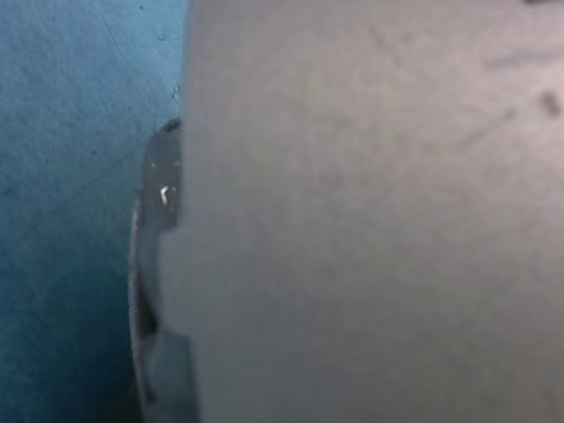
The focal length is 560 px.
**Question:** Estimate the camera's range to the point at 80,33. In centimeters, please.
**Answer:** About 13 cm.

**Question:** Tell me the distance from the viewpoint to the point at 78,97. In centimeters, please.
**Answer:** About 12 cm.

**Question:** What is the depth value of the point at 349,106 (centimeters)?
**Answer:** About 6 cm.

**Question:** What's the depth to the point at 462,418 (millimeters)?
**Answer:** About 50 mm.

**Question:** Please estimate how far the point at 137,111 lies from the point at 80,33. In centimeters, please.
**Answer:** About 2 cm.

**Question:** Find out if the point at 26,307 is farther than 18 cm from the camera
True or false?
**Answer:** False.

